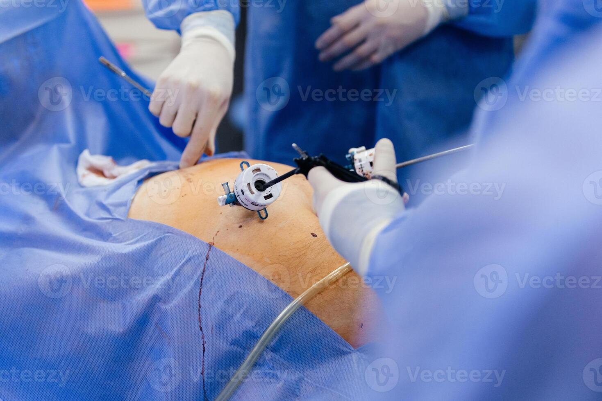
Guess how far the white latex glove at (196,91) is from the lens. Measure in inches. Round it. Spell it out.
thirty-five inches
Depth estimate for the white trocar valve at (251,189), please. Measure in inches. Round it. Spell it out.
twenty-eight inches
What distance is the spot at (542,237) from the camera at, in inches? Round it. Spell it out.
twenty-one inches
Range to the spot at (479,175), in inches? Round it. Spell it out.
twenty-two inches
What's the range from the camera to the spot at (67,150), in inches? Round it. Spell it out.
thirty-six inches
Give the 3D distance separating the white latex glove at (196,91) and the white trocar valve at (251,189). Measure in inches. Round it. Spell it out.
nine inches
